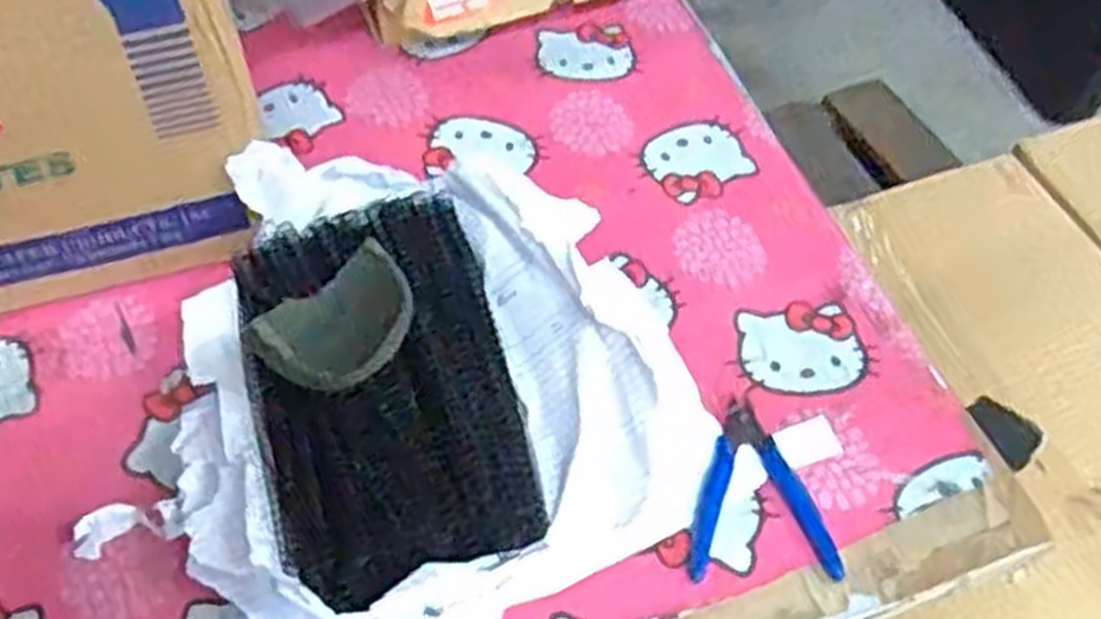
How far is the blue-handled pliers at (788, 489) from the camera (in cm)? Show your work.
Edge pixels: (732, 401), (841, 580)
True size across the line of sight: about 12.4 cm
Size in the image = sqrt((841 - 732)^2 + (580 - 401)^2) = 210 px
Focal length: about 1040 px
Depth = focal length * true size / size in the image = 1040 * 12.4 / 210 = 61.4 cm
